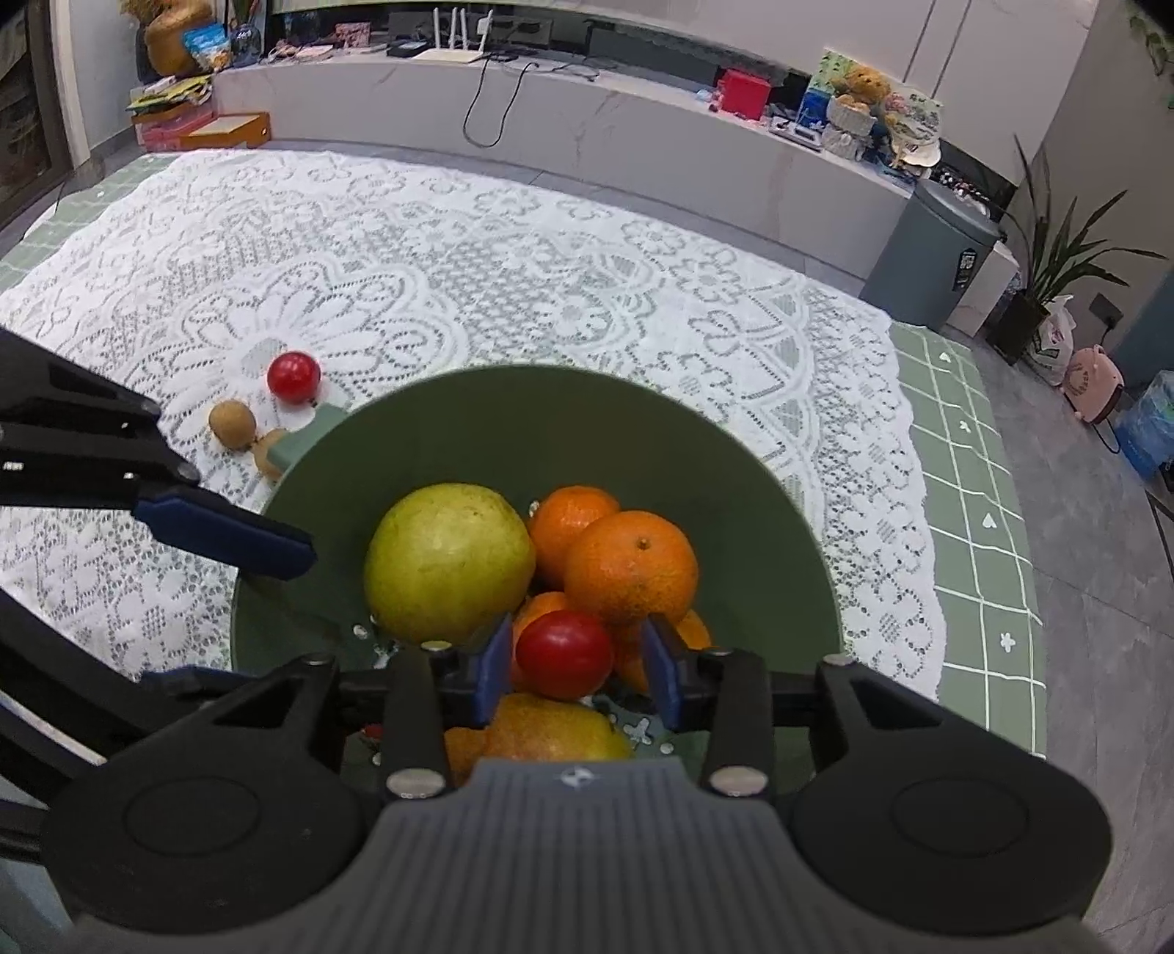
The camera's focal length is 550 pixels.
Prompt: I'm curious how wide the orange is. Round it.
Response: 5 cm.

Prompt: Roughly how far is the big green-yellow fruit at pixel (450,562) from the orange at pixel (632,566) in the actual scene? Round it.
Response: 6 cm.

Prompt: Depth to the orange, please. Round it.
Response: 18 cm.

